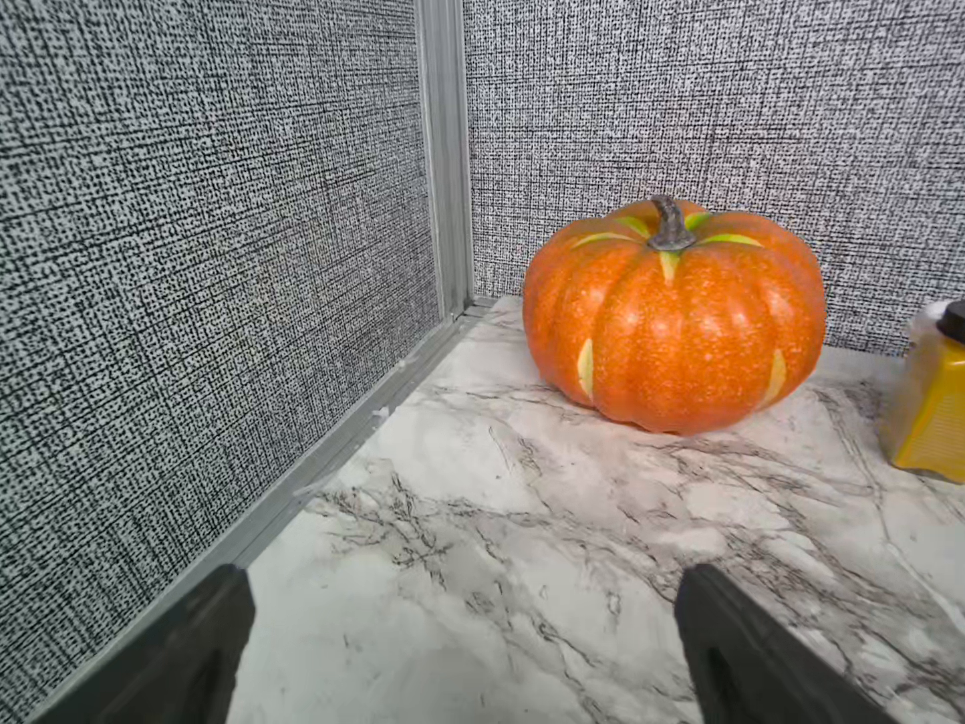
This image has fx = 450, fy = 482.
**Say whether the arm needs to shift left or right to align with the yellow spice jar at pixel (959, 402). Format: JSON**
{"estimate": "right"}

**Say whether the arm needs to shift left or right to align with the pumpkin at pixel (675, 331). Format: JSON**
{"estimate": "right"}

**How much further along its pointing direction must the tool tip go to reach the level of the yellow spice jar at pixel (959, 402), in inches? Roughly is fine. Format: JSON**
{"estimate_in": 6}

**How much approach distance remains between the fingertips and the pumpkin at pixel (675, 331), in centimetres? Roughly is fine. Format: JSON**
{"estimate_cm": 19}

